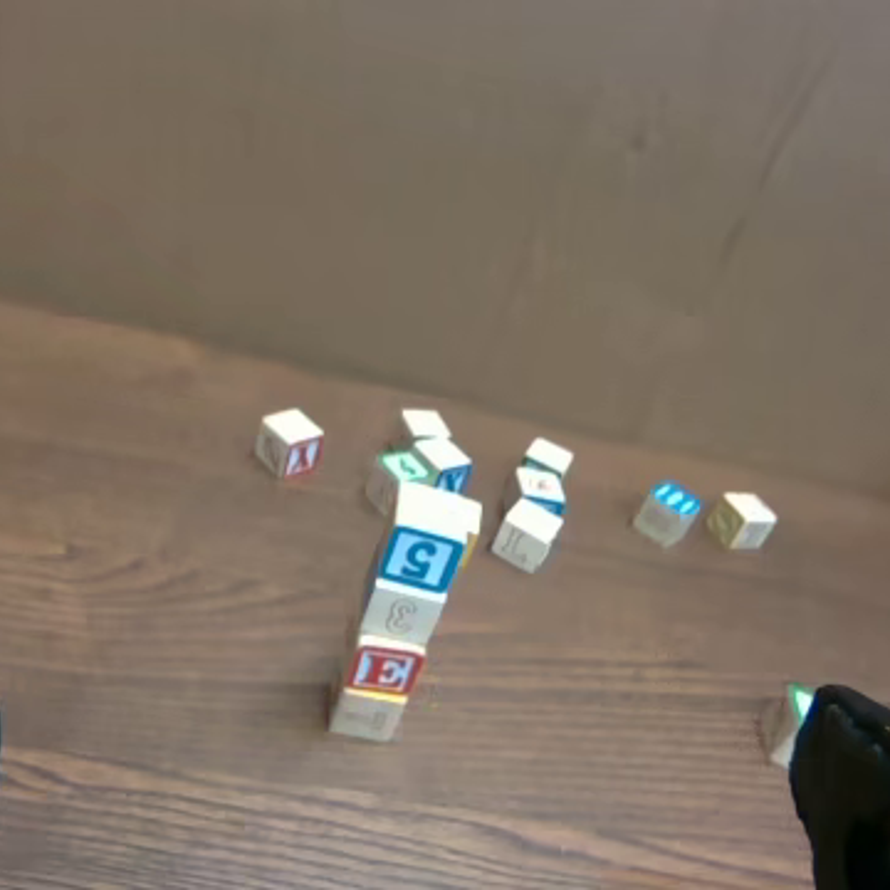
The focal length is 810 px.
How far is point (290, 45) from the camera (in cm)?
53.3
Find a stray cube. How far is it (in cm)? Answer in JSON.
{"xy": [668, 510], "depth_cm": 55.8}
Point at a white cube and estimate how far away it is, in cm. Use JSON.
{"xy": [530, 527], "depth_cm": 49.5}
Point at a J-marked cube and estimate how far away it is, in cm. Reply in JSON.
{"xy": [290, 441], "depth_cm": 50.5}
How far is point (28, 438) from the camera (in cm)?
48.9
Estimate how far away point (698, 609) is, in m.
0.522
